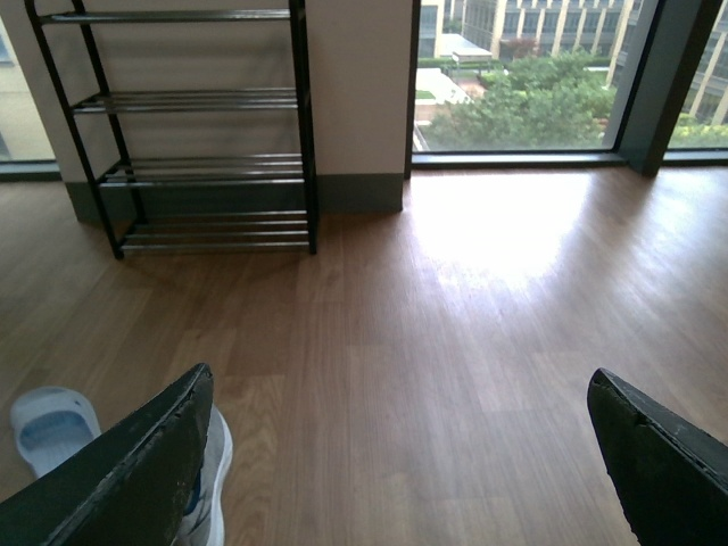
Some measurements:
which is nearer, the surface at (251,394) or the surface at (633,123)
The surface at (251,394).
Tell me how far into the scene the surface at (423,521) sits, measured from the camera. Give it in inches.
23.0 inches.
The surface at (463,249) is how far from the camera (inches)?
47.0 inches.
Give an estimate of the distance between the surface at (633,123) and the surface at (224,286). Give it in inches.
62.7 inches.
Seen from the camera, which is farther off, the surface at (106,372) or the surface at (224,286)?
The surface at (224,286).
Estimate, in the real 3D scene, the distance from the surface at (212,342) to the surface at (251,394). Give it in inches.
6.5 inches.
